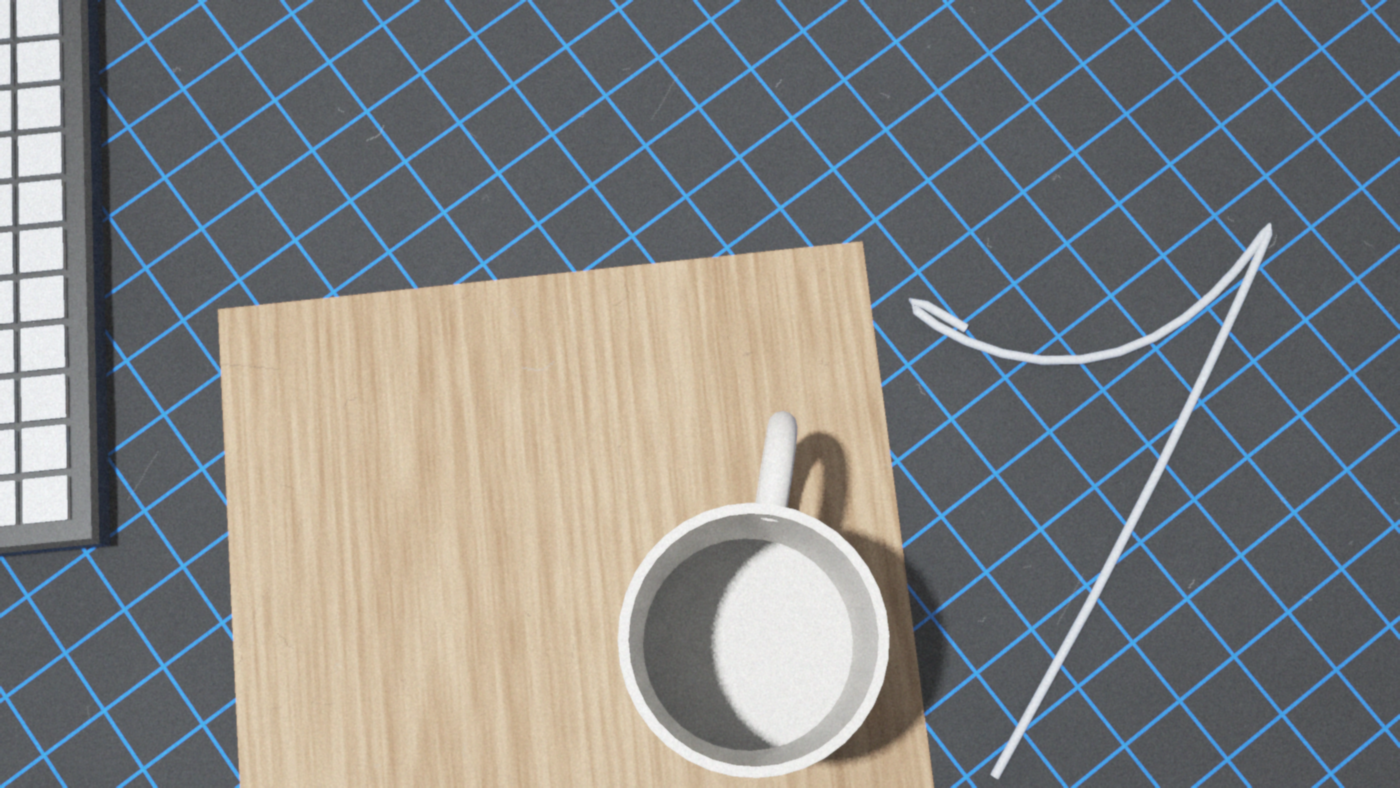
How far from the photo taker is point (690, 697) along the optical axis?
20.97 inches

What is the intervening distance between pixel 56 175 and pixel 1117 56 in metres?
0.415

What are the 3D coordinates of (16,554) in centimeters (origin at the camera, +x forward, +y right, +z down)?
(54.6, -25.4, 6.0)

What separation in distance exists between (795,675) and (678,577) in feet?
0.182

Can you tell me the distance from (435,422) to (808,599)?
15.5 centimetres

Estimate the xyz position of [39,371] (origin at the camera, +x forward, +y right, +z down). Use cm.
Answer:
(54.9, -24.7, -0.8)

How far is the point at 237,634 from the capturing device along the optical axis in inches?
21.37

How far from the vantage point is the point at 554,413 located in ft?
1.826

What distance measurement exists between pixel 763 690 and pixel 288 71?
305mm

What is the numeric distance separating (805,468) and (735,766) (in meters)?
0.142

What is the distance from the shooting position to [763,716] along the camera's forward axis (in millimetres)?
531

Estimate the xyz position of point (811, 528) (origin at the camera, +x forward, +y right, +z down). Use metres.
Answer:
(0.455, 0.035, 0.042)

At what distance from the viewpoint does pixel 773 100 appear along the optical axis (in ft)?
1.902

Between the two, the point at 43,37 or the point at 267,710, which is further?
the point at 43,37

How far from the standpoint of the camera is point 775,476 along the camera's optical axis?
468mm

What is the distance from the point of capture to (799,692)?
53.2cm

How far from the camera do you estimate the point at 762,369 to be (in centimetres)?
55.9

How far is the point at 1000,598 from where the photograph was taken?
1.780ft

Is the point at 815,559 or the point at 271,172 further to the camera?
the point at 271,172

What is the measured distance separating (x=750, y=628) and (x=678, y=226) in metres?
0.157
